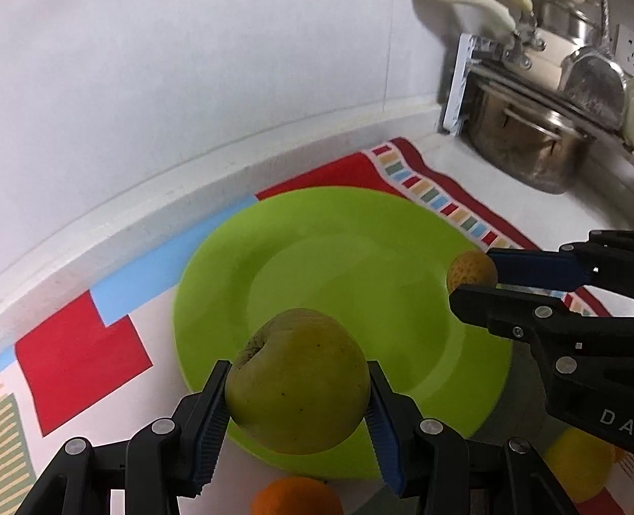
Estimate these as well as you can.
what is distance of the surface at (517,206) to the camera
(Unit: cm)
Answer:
31.0 cm
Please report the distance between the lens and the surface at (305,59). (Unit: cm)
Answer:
23.6 cm
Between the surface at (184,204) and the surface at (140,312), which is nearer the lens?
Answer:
the surface at (140,312)
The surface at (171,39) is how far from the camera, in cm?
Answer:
15.4 cm
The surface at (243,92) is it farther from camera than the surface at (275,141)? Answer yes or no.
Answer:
no
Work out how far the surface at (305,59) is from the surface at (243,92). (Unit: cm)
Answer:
6.7 cm
